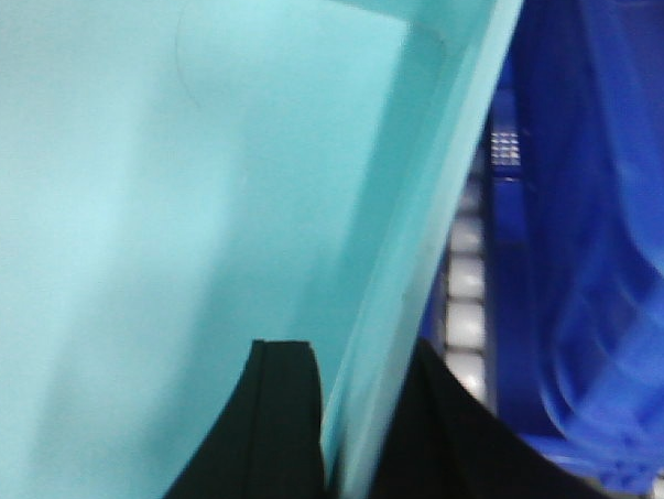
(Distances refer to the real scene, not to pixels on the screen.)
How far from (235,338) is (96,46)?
12.1 cm

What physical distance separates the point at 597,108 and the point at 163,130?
0.183 meters

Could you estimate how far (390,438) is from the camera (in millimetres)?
83

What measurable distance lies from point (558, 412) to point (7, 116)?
298mm

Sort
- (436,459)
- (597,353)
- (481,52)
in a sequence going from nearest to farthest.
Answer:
(436,459) < (481,52) < (597,353)

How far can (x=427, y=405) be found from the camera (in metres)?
0.093

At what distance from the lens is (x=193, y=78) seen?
0.204 metres

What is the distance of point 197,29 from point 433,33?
0.289 feet

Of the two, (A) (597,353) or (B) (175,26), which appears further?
(A) (597,353)

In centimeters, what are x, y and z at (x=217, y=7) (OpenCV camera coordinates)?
(-4.3, -9.1, 20.3)

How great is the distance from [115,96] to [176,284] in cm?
7.5

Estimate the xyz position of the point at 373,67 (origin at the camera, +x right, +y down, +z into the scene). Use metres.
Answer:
(0.016, -0.068, 0.201)

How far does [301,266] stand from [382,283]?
0.056 m

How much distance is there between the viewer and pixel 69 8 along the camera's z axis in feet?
0.667

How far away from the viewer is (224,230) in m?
0.200

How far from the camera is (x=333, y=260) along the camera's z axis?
20.1cm

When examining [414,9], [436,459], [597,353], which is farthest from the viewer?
[597,353]

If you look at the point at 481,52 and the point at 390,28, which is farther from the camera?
the point at 390,28

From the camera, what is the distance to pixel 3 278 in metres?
0.200

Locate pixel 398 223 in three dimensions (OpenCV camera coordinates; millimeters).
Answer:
(23, -9, 188)

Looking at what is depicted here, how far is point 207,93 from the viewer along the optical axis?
20.5 cm

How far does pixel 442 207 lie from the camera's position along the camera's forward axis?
10.9cm
